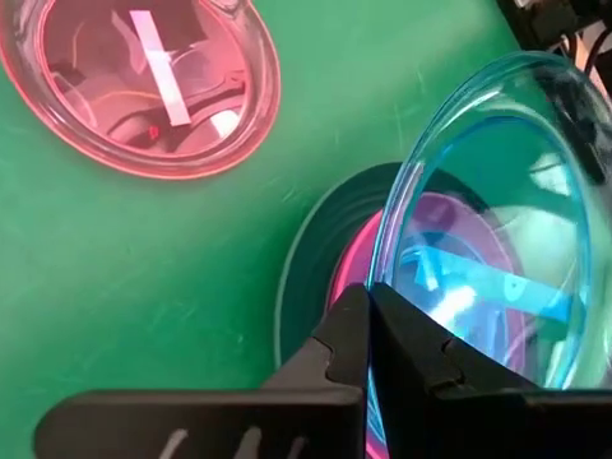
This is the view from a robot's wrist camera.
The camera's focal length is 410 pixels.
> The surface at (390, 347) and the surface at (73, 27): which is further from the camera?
The surface at (73, 27)
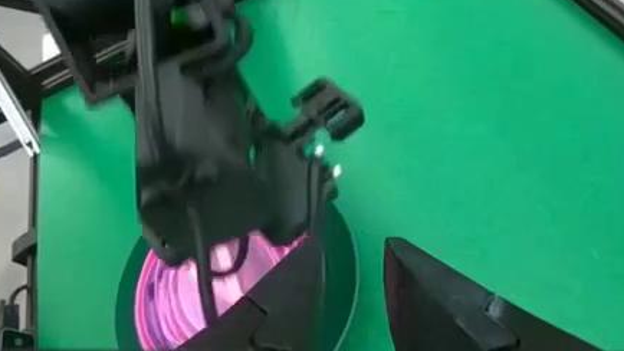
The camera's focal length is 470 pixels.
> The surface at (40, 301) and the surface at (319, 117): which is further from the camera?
The surface at (40, 301)
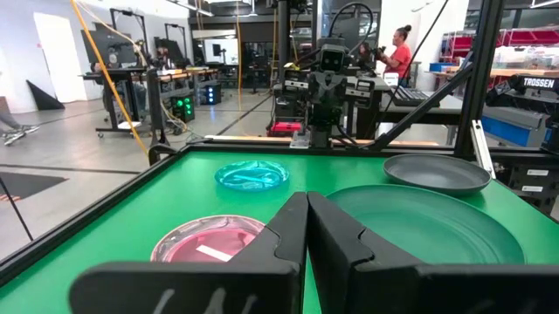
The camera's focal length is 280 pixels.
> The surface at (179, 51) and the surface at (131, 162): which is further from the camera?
The surface at (179, 51)
